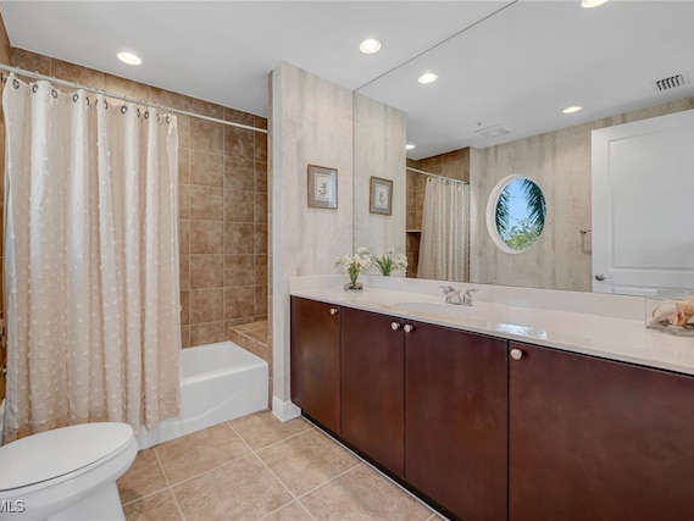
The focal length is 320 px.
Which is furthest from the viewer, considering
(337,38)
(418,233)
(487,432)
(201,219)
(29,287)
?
(201,219)

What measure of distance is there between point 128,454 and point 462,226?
1.96 meters

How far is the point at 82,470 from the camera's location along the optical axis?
1.05 meters

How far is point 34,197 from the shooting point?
57.7 inches

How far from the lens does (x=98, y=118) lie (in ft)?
5.39

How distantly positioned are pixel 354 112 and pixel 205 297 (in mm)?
1950

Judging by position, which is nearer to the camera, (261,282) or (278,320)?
(278,320)

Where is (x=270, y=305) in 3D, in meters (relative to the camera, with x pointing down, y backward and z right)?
(0.32, -2.22, -0.55)

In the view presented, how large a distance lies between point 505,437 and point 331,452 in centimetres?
107

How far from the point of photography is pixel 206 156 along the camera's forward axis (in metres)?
2.65

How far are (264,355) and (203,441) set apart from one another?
2.15ft

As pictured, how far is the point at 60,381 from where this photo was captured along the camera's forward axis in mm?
1562

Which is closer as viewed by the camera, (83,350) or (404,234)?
(83,350)

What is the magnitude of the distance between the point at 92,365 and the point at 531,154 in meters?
2.54

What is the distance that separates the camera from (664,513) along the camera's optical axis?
0.83 m

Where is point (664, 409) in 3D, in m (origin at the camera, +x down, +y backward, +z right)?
(0.37, -0.83, 0.78)

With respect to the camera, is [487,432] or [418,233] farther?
[418,233]

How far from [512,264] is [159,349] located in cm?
208

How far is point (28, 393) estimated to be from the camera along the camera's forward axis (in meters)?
1.48

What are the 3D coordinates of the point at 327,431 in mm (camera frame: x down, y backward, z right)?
(1073, -1988, -129)

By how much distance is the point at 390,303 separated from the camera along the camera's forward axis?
178 centimetres

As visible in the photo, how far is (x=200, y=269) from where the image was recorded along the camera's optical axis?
2653mm

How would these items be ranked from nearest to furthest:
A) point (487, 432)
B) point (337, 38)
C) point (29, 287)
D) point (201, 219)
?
point (487, 432)
point (29, 287)
point (337, 38)
point (201, 219)
